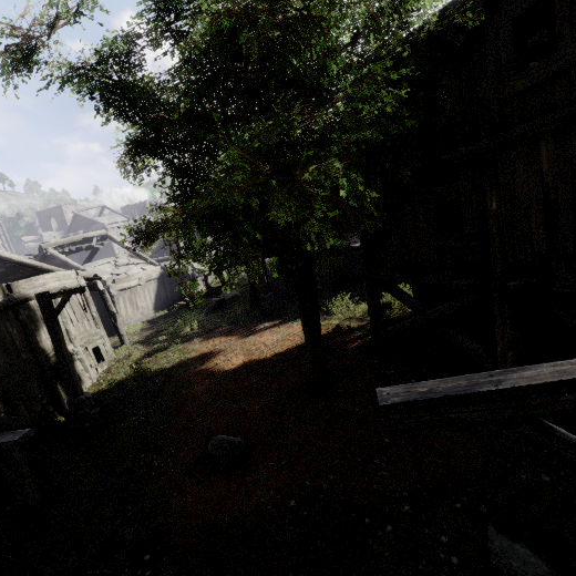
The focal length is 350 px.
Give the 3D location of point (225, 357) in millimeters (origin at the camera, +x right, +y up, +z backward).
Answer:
(-2732, -3010, -15221)

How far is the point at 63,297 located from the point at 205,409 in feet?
18.6

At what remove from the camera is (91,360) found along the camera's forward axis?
51.7 ft

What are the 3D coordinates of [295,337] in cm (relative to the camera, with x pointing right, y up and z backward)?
(30, -220, -1581)

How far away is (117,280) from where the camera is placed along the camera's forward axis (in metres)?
22.3

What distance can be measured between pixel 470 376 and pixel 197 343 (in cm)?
1666

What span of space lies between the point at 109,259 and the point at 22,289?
38.7 feet

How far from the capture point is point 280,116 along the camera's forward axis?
5.02 meters

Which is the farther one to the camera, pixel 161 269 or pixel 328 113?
pixel 161 269

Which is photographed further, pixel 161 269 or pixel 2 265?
pixel 161 269

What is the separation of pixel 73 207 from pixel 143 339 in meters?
57.4

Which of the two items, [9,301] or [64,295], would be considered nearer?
[64,295]

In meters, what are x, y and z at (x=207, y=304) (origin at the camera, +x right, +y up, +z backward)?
(-5.72, -1.15, -24.86)

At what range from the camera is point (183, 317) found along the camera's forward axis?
21548mm

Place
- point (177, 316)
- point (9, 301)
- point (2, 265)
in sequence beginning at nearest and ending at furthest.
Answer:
1. point (9, 301)
2. point (2, 265)
3. point (177, 316)

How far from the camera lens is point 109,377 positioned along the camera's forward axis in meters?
15.5

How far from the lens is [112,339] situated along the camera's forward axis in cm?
2061

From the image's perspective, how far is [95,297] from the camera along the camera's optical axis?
22.2 meters

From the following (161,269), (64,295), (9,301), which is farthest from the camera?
(161,269)

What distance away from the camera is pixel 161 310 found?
25426 mm

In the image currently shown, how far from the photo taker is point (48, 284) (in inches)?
557

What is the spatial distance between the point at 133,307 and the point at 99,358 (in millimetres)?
6884

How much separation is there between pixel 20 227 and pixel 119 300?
5528 cm
